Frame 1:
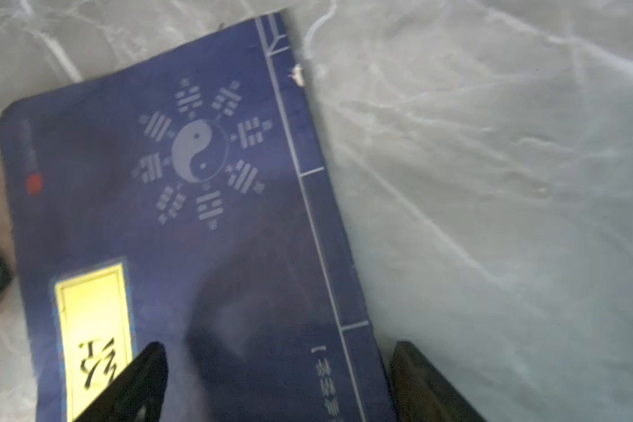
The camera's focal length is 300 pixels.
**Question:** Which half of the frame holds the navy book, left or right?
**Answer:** Left

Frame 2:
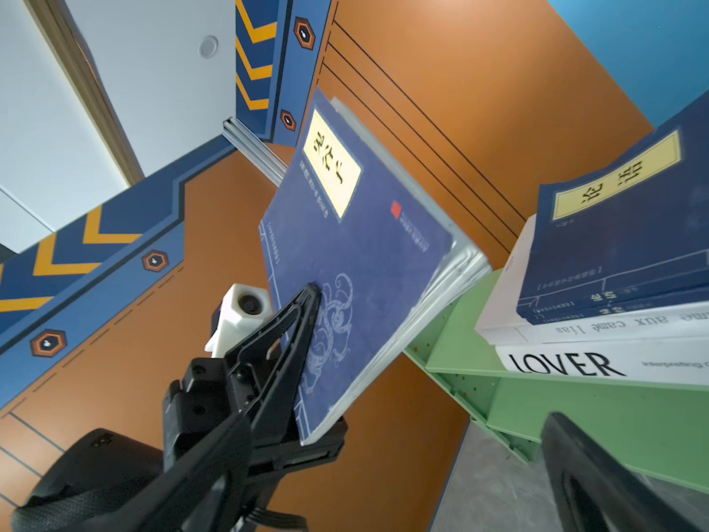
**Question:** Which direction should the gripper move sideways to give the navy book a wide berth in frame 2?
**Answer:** Left

